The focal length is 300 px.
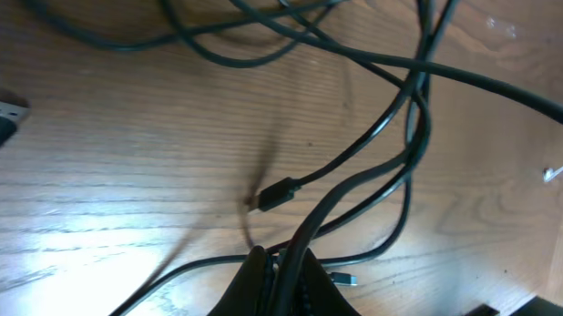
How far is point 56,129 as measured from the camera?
0.143 meters

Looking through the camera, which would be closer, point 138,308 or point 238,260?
point 138,308

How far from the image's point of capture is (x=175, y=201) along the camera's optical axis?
7.14 inches

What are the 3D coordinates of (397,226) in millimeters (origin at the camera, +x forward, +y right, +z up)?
(320, 126, -74)

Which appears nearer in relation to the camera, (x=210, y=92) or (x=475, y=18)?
(x=210, y=92)

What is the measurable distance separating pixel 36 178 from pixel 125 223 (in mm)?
48

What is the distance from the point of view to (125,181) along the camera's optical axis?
164 mm

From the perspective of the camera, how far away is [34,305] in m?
0.150

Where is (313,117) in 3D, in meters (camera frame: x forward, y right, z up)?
(0.231, 0.025, 0.032)

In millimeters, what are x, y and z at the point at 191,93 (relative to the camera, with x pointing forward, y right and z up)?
(176, -54, 39)

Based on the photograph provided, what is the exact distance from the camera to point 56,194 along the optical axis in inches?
5.80

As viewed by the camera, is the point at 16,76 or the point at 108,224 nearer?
the point at 16,76

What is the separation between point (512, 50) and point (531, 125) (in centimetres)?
16.5

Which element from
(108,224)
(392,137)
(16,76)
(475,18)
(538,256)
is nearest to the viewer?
(16,76)

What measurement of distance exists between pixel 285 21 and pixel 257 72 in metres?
0.042

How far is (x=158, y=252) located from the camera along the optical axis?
18.1 cm

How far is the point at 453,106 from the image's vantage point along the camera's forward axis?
343mm

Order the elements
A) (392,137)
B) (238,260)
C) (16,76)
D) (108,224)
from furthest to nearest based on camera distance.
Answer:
(392,137) > (238,260) > (108,224) > (16,76)

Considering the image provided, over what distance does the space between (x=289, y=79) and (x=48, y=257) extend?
17.6cm

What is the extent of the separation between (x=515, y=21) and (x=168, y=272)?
1.677 feet

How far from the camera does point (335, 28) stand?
0.750 feet

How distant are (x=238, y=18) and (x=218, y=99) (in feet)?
0.171

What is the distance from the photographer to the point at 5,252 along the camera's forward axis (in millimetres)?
140
